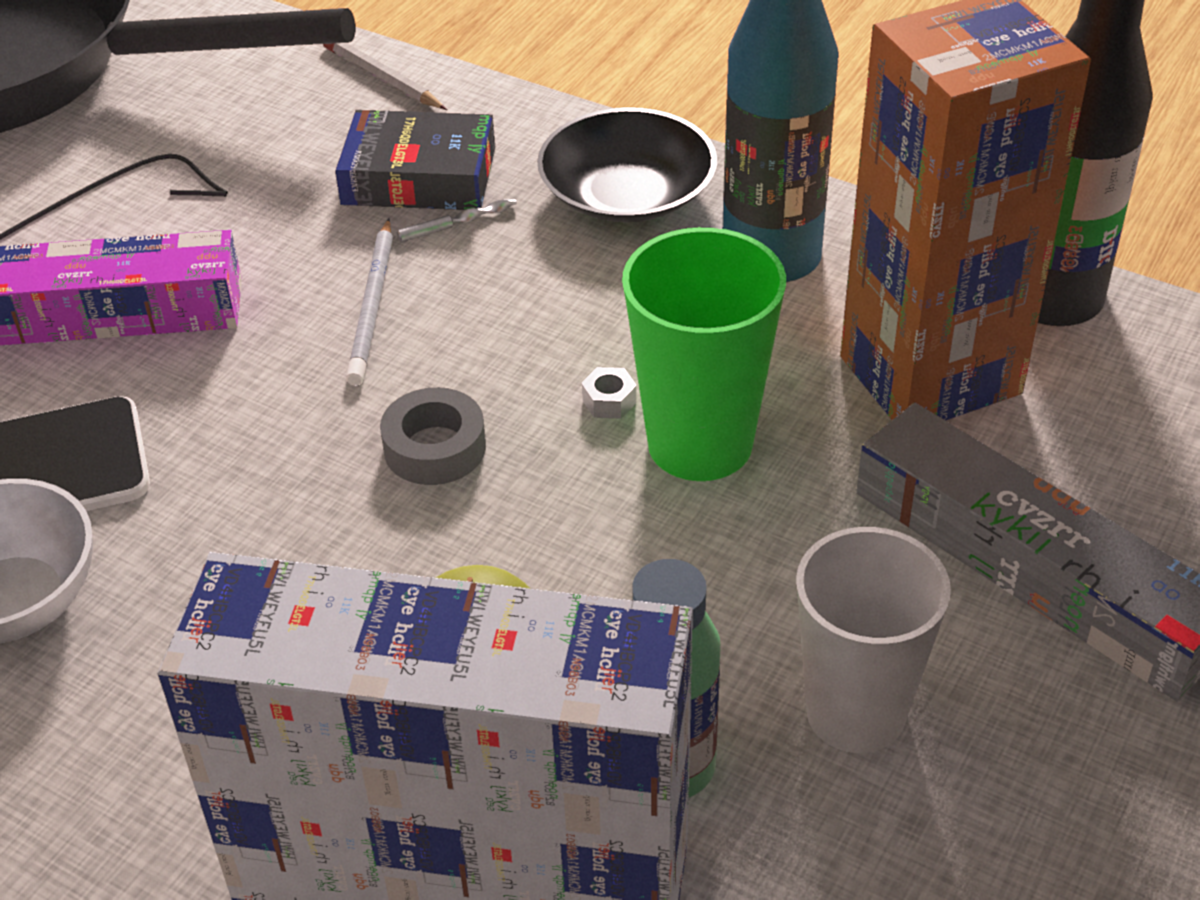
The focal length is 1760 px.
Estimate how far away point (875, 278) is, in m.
0.914
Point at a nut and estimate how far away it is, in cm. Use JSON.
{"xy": [609, 401], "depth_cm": 94.6}
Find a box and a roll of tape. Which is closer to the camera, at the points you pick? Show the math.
Box: pixel (416, 160), depth ≈ 108.0 cm
Roll of tape: pixel (437, 456), depth ≈ 91.1 cm
Comparison: 91.1 < 108.0
Closer to the camera: roll of tape
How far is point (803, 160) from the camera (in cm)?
97.2
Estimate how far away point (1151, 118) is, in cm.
258.4
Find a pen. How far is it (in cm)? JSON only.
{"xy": [369, 306], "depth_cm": 101.1}
